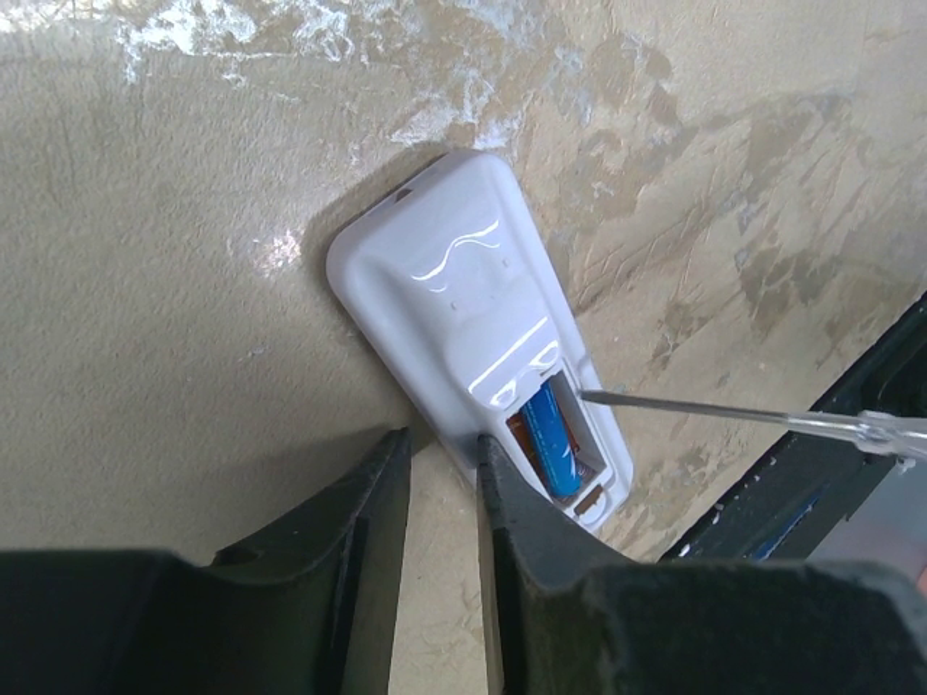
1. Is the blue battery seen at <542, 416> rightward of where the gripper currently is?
yes
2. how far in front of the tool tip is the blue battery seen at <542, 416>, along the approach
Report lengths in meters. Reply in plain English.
The along-axis distance from the fingertips to the blue battery seen at <542, 416> works out to 0.009 m.
